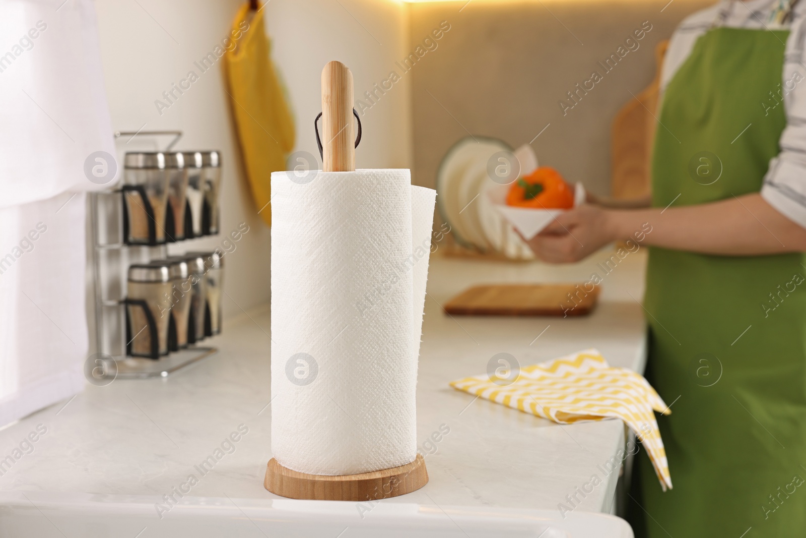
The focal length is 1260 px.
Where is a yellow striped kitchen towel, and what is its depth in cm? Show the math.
Position in the image: (580, 396)
Edge pixels: (452, 381), (668, 414)
Size in the image = √((668 - 452)² + (414 - 381)²) = 219 px
Physical size ≈ 22.1 cm
Distance from the camera = focal length × physical size / size in the image = 1260 × 22.1 / 219 = 127.2 cm
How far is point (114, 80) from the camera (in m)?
1.418
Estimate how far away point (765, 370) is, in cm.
154.9
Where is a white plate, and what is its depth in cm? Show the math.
Position in the image: (457, 175)
Edge pixels: (454, 237), (475, 137)
Size in the image = √((475 - 454)² + (237 - 137)²) = 102 px
Physical size ≈ 20.5 cm
Distance from the camera = focal length × physical size / size in the image = 1260 × 20.5 / 102 = 253.2 cm
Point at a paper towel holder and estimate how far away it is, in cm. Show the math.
Position in the image: (379, 477)
Edge pixels: (337, 61), (346, 500)
Size in the image = √((346 - 337)² + (500 - 61)²) = 439 px
Physical size ≈ 34.6 cm
Distance from the camera = focal length × physical size / size in the image = 1260 × 34.6 / 439 = 99.3 cm
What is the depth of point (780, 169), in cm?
151.1
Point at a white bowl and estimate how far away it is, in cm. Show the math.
Position in the image: (527, 214)
Edge pixels: (495, 209), (584, 201)
Size in the image = √((584 - 495)² + (209 - 201)²) = 89 px
Physical size ≈ 11.7 cm
Distance from the camera = focal length × physical size / size in the image = 1260 × 11.7 / 89 = 165.6 cm
